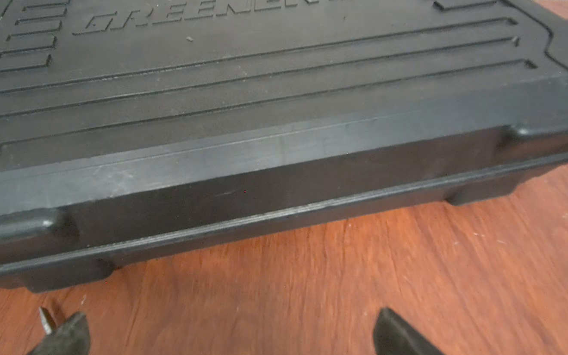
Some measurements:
- Kindly provide the distance between pixel (128, 198) and pixel (390, 132). Give it in centimetres. Tell me briefly.
- Just about 11.0 cm.
- Kindly provide the distance between pixel (233, 129) and pixel (44, 14). Give it in centimetres. Tell me briefly.
- Just about 15.8 cm.
- Kindly provide the distance between pixel (366, 220) and pixel (21, 310). Give it in centimetres. Tell me briefly.
- Just about 19.8 cm.
